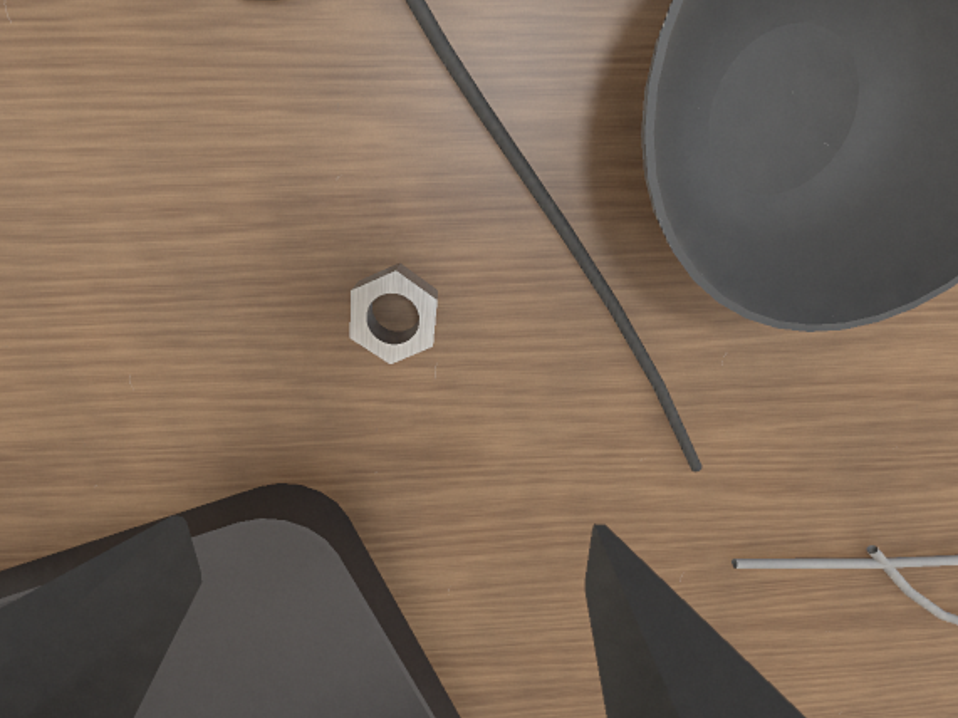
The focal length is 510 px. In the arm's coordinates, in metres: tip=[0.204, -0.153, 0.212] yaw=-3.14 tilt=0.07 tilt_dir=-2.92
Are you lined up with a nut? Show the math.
Nut: pixel (383, 336)
Going straight down, the gripper lands at: (421, 342)
Error right in the picture ≈ -0.018 m
Error up in the picture ≈ 0.001 m
Picture right, in the arm's axes = (cos(yaw), sin(yaw)) = (cos(-3.14), sin(-3.14)) = (-1.000, -0.002)
Picture up, in the arm's axes = (-sin(yaw), cos(yaw)) = (0.002, -1.000)
Move = error right × picture right + error up × picture up = -0.018 × (-1.000, -0.002) + 0.001 × (0.002, -1.000) = (0.018, -0.001) m
New position = tip + move = (0.204, -0.153) + (0.018, -0.001) = (0.222, -0.154) m
Distance to move = √(0.018² + (-0.001)²) = 0.018 m
Lined up (within 0.02 m)? 0.018 < 0.02, so yes
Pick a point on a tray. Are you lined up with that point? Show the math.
Tray: pixel (269, 636)
Going straight down, the gripper lands at: (421, 342)
Error right in the picture ≈ -0.105 m
Error up in the picture ≈ -0.209 m
Picture right, in the arm's axes = (cos(yaw), sin(yaw)) = (cos(-3.14), sin(-3.14)) = (-1.000, -0.002)
Picture up, in the arm's axes = (-sin(yaw), cos(yaw)) = (0.002, -1.000)
Move = error right × picture right + error up × picture up = -0.105 × (-1.000, -0.002) + (-0.209) × (0.002, -1.000) = (0.105, 0.209) m
New position = tip + move = (0.204, -0.153) + (0.105, 0.209) = (0.309, 0.056) m
Distance to move = √(0.105² + 0.209²) = 0.234 m
Lined up (within 0.02 m)? 0.234 ≥ 0.02, so no
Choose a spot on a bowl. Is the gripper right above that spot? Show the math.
Bowl: pixel (833, 148)
Going straight down, the gripper lands at: (421, 342)
Error right in the picture ≈ 0.186 m
Error up in the picture ≈ 0.087 m
Picture right, in the arm's axes = (cos(yaw), sin(yaw)) = (cos(-3.14), sin(-3.14)) = (-1.000, -0.002)
Picture up, in the arm's axes = (-sin(yaw), cos(yaw)) = (0.002, -1.000)
Move = error right × picture right + error up × picture up = 0.186 × (-1.000, -0.002) + 0.087 × (0.002, -1.000) = (-0.186, -0.087) m
New position = tip + move = (0.204, -0.153) + (-0.186, -0.087) = (0.018, -0.240) m
Distance to move = √((-0.186)² + (-0.087)²) = 0.205 m
Lined up (within 0.02 m)? 0.205 ≥ 0.02, so no
